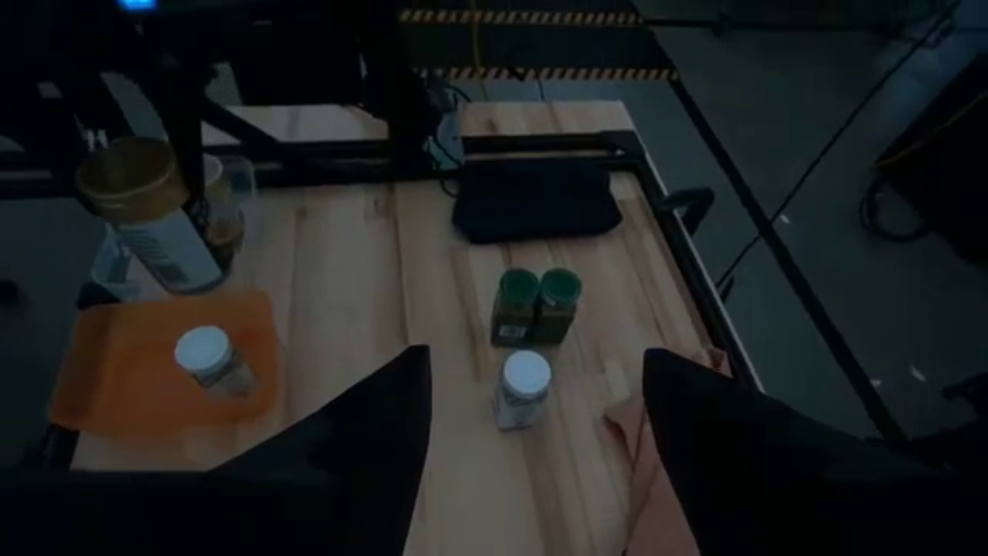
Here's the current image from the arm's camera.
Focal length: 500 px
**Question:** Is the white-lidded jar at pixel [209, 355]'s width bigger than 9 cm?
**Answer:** No.

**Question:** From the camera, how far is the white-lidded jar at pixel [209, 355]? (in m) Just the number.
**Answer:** 0.452

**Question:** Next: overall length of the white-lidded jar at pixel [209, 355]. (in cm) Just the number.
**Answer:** 8.9

